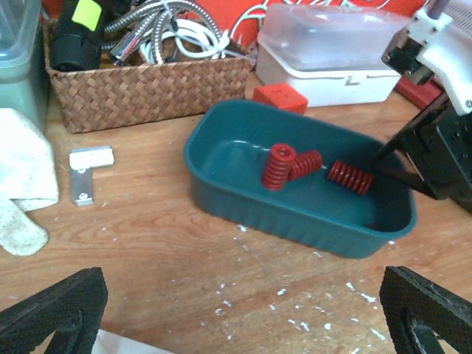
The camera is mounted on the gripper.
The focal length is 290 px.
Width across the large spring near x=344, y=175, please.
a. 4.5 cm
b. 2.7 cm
b
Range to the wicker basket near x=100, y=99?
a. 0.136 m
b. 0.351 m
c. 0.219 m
b
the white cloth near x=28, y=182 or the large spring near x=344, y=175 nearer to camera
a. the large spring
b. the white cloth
b
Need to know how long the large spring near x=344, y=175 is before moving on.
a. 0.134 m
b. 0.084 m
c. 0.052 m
c
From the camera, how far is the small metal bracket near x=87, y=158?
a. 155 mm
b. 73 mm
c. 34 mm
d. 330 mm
d
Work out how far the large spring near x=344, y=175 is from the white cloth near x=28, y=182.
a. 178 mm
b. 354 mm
b
